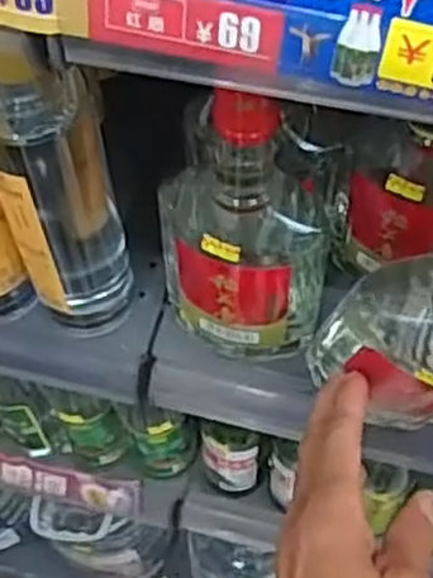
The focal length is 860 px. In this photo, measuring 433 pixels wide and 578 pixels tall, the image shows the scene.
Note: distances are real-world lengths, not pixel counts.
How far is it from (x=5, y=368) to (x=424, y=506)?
34.0 cm

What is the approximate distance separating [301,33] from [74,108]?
0.197 metres

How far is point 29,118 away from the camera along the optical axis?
0.442m

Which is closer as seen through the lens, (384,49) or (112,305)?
(384,49)

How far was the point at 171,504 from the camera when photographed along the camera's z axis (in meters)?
0.878

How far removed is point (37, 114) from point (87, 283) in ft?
0.473

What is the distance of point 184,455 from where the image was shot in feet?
2.792

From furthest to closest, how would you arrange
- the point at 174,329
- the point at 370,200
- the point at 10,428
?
the point at 10,428
the point at 174,329
the point at 370,200

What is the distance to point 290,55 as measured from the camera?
282mm

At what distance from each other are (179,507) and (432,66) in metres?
0.685

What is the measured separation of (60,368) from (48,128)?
0.722ft

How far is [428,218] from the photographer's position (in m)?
0.505

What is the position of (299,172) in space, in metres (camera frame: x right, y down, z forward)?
(0.052, -0.074, 0.536)

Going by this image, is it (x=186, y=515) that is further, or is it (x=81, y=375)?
(x=186, y=515)

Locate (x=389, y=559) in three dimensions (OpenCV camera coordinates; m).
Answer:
(0.075, 0.117, 0.377)

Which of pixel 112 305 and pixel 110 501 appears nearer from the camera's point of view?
pixel 112 305

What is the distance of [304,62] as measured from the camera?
0.282m

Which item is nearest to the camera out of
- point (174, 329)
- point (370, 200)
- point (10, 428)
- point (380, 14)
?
point (380, 14)

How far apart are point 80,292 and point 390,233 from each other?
20.2 centimetres

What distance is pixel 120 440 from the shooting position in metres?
0.834

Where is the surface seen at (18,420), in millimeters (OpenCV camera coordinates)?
(-187, 123, 828)

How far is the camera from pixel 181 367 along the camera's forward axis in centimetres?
58.7

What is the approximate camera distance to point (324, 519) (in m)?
0.383
